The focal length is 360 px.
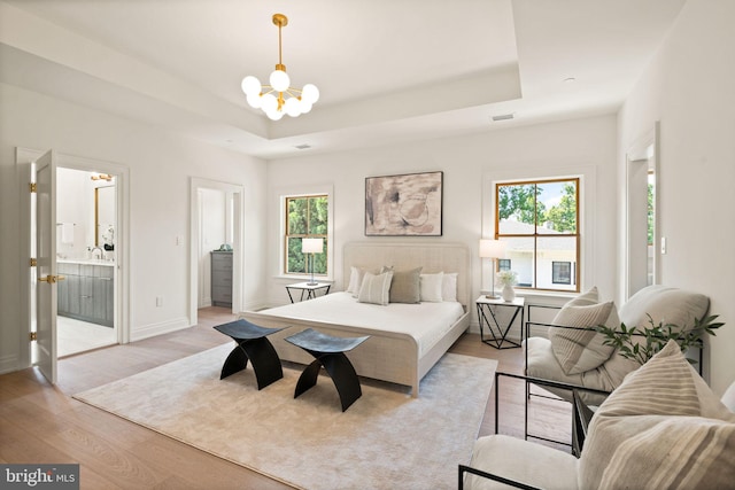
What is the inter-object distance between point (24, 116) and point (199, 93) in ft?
5.14

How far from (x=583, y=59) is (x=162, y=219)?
485cm

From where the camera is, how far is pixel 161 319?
4664 mm

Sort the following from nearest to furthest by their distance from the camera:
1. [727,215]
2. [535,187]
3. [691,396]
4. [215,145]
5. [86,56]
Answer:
[691,396]
[727,215]
[86,56]
[535,187]
[215,145]

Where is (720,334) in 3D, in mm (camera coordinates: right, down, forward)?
(1771, 449, 1814)

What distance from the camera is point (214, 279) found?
22.1 ft

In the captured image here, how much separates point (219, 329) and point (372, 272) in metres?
2.36

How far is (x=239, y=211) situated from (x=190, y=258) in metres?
1.18

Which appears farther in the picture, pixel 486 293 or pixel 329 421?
pixel 486 293

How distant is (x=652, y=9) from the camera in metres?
2.25

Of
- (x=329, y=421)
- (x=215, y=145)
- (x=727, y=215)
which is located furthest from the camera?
(x=215, y=145)

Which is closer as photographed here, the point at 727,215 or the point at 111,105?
the point at 727,215

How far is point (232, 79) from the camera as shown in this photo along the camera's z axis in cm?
383

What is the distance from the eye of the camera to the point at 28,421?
7.91 feet

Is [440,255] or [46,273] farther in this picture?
[440,255]

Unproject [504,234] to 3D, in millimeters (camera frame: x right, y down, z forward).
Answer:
(1779, -134, 4691)

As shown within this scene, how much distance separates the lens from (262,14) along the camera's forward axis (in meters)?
2.73

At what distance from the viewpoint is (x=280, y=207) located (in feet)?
20.8

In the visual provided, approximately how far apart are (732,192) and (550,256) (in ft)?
9.44

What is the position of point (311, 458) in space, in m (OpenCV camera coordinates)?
(-0.31, 1.19, 2.02)

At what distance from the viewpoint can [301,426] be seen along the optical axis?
2352 millimetres

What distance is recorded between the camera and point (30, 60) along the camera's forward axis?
9.33 ft

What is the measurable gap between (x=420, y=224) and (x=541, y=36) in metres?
2.83
